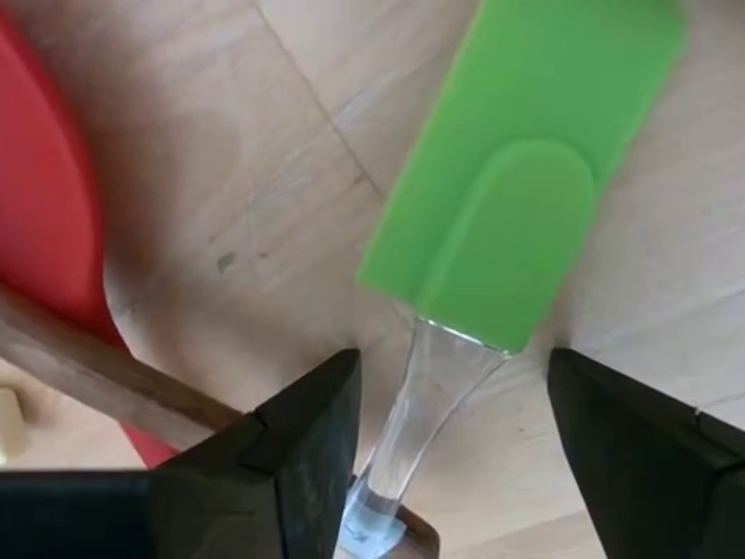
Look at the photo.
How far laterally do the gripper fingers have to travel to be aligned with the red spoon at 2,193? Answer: Left: 81 millimeters.
